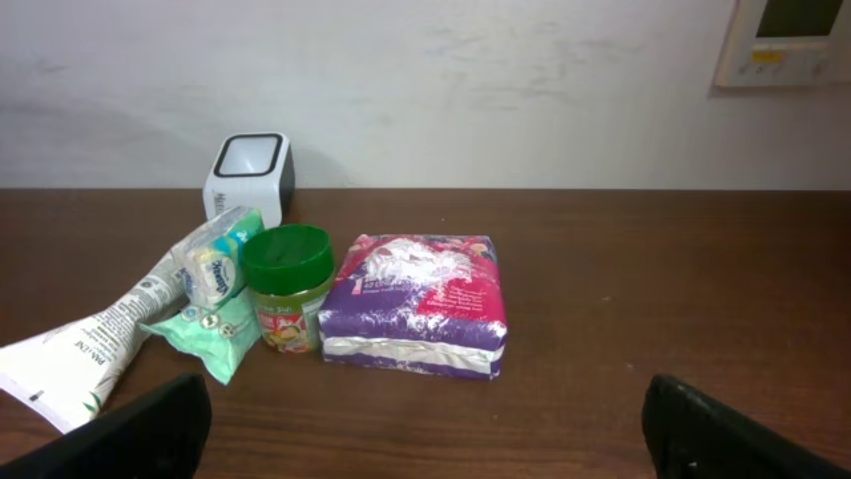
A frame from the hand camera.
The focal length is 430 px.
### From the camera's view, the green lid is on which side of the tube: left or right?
right

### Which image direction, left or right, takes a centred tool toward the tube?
left

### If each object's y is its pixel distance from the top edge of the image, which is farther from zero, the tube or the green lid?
the tube

